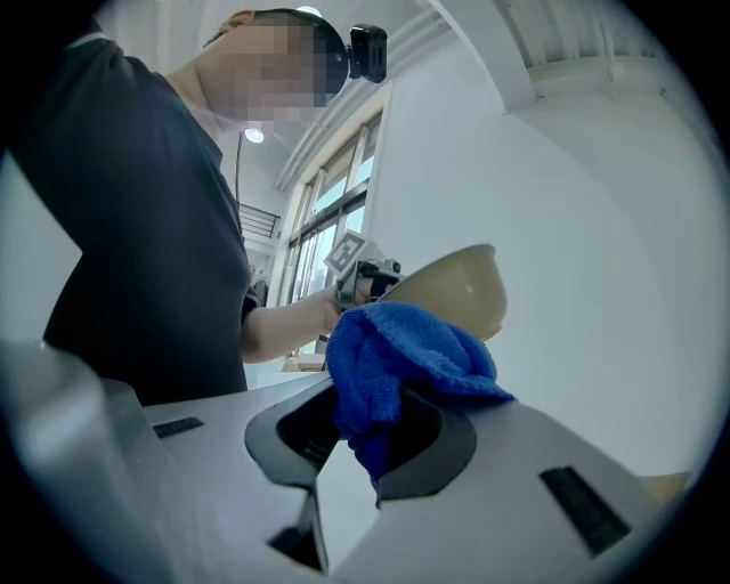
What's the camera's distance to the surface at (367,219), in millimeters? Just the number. 1294
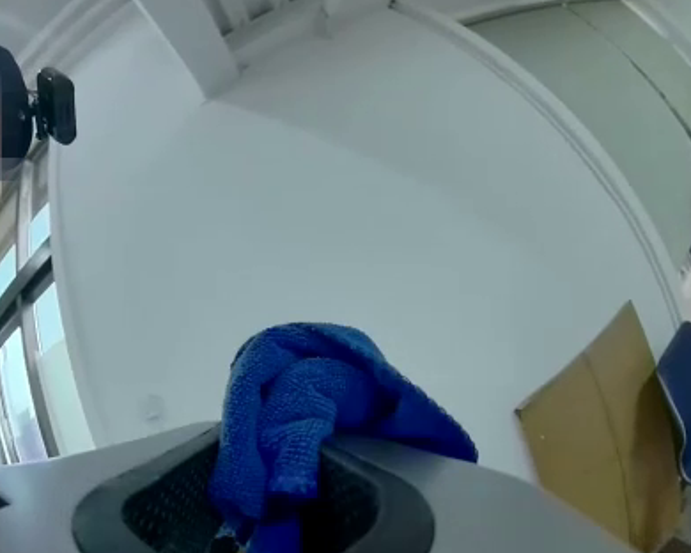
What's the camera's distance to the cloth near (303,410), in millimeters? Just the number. 81
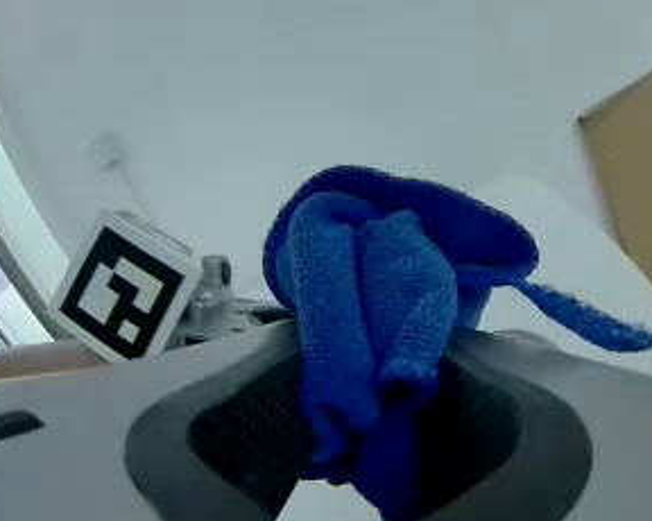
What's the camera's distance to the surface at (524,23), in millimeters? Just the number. 527
